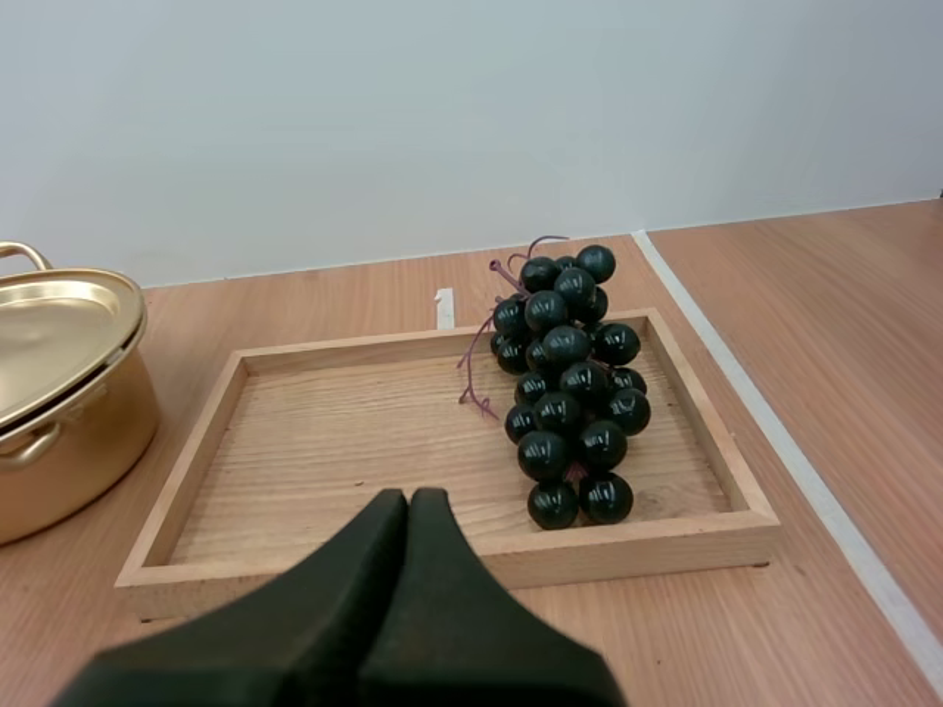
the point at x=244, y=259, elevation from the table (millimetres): 15
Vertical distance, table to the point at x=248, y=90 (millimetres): 143
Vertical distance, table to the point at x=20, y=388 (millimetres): 71
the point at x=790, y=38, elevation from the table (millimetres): 136
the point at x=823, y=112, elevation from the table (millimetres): 82
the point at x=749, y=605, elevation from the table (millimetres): 0
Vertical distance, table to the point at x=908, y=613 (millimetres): 0
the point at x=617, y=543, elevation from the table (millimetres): 22
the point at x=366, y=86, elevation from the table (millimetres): 136
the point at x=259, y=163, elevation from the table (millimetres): 92
